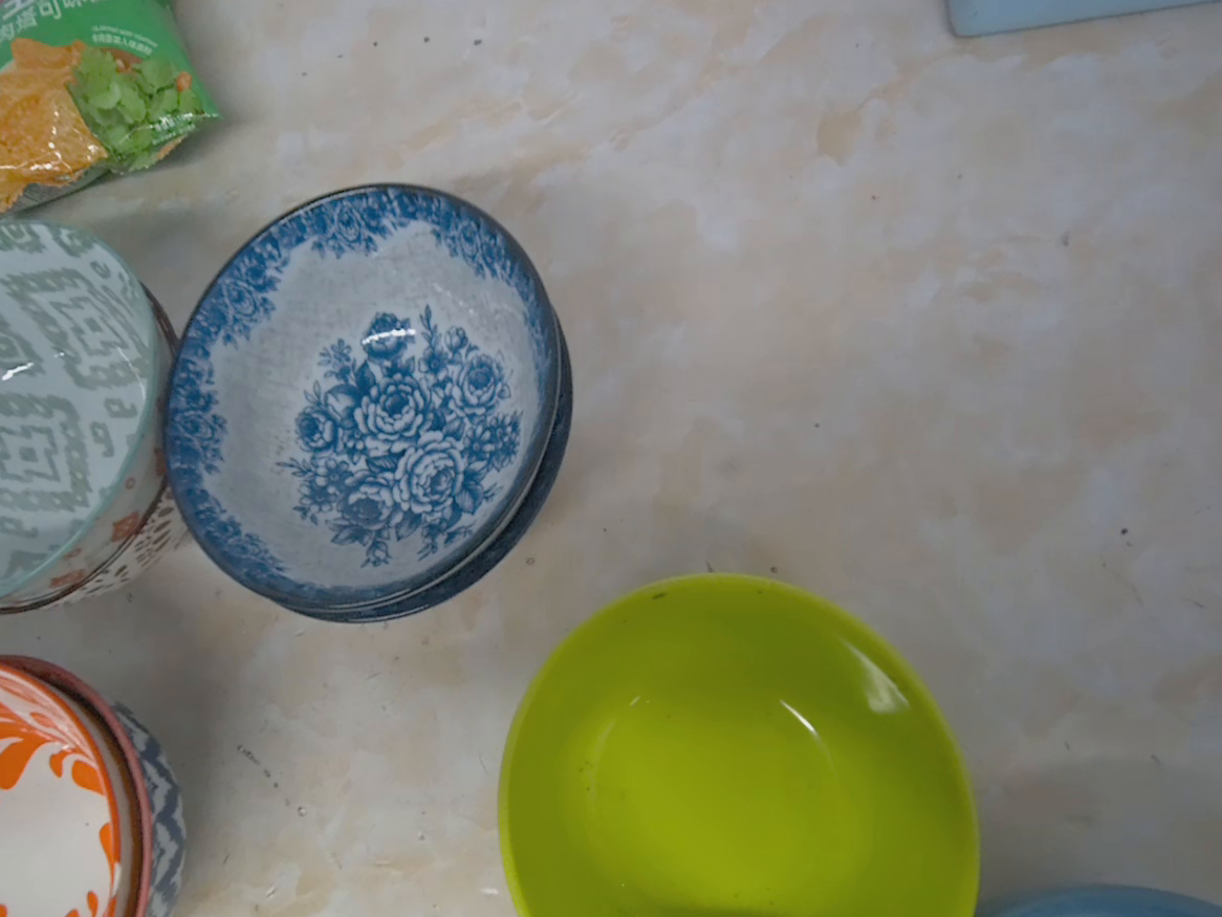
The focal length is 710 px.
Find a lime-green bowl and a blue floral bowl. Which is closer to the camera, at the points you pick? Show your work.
Lime-green bowl: pixel (732, 791), depth ~ 21.0 cm
Blue floral bowl: pixel (368, 372), depth ~ 23.2 cm
Comparison: 21.0 < 23.2
Answer: lime-green bowl
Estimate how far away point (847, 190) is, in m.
0.245
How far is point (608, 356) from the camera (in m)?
0.250
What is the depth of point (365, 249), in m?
0.212
